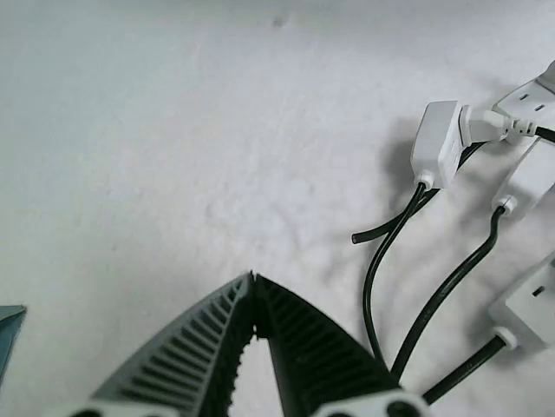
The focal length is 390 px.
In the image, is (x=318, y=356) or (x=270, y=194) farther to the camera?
(x=270, y=194)

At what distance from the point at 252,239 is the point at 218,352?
0.126m

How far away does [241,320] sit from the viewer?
0.107 metres

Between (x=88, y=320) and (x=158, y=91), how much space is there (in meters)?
0.157

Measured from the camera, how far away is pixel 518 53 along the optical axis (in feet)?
0.847

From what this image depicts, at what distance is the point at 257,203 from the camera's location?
0.225 metres

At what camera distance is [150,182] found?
241 millimetres

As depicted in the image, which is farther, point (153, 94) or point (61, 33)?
point (61, 33)

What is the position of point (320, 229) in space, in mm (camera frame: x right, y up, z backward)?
(28, -14, -213)

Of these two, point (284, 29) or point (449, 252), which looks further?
point (284, 29)

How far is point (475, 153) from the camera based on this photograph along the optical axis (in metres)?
0.226

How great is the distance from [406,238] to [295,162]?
76mm

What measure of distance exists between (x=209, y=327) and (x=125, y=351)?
120 mm

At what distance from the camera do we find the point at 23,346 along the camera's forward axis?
203mm

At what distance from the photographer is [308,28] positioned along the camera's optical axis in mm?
291

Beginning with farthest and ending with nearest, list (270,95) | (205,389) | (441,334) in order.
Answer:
(270,95)
(441,334)
(205,389)

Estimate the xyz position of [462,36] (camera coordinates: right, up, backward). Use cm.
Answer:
(13.2, 11.3, -27.0)

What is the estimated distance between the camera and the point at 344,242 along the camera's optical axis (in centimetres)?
20.8

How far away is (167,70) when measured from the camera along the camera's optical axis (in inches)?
11.28

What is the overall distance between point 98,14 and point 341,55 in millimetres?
204

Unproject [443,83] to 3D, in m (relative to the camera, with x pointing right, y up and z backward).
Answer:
(0.111, 0.076, -0.253)

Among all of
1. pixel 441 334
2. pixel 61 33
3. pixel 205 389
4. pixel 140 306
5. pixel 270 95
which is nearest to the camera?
pixel 205 389

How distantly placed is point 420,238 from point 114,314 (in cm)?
16.3
